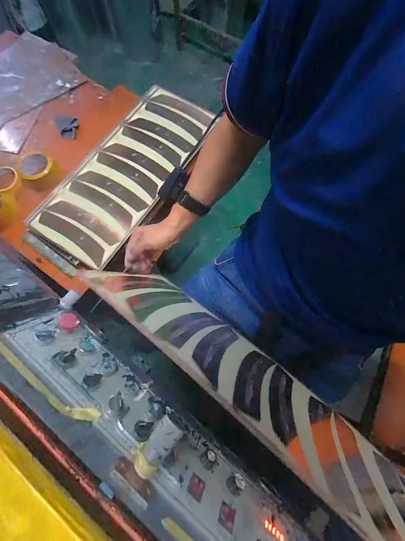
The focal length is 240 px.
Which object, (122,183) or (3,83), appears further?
(3,83)

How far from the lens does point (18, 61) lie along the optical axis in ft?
2.94

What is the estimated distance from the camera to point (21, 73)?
2.862 feet

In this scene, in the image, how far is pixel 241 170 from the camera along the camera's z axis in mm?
450

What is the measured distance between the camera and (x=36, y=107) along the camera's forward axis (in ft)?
2.79

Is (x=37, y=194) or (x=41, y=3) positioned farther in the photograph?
(x=41, y=3)

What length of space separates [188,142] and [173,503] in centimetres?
84.8

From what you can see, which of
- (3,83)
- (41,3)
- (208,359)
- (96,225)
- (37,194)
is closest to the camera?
(208,359)

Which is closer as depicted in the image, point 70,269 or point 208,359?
point 208,359

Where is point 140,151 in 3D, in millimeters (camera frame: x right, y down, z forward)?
(-193, -370, 751)

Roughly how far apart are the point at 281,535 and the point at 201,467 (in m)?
0.16

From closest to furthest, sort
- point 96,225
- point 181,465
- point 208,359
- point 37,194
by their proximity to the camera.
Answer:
point 208,359, point 181,465, point 96,225, point 37,194

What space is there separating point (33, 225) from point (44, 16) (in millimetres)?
1937

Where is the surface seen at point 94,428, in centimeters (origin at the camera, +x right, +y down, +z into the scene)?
(-16.4, 23.9, 36.5)

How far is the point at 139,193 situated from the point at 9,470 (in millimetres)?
655

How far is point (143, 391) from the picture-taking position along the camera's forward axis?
457 millimetres

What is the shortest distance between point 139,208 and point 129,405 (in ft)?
1.64

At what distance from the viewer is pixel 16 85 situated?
85.4 centimetres

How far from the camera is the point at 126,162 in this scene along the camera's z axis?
0.74m

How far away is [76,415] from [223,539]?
27.0cm

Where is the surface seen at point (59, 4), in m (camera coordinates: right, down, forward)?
(-0.897, -1.666, 1.513)

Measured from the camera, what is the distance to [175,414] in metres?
0.46

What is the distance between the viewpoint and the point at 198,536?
0.32 meters
